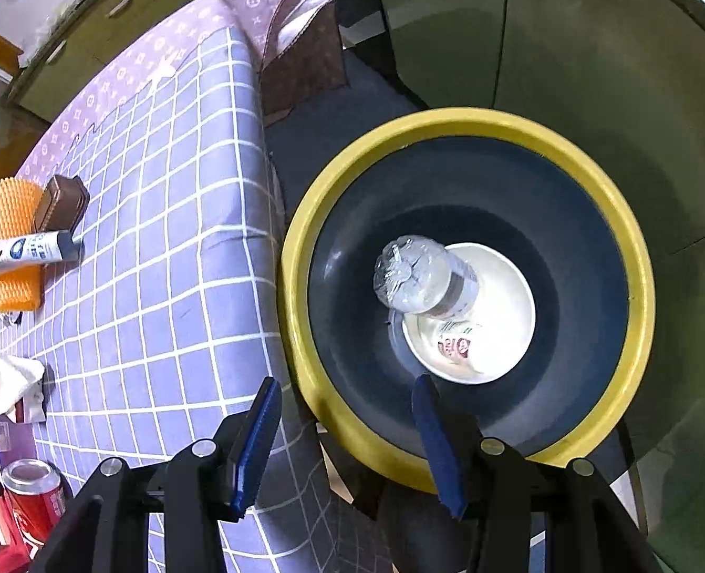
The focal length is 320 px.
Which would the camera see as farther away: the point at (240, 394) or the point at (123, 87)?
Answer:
the point at (123, 87)
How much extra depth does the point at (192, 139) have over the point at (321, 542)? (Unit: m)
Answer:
0.033 m
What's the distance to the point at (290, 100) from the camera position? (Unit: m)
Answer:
0.379 m
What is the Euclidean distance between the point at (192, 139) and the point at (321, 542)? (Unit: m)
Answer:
0.251 m
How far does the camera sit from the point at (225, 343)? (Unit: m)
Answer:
0.137 m
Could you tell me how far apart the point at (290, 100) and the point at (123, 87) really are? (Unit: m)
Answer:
0.224 m
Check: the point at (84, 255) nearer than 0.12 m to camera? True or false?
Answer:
false
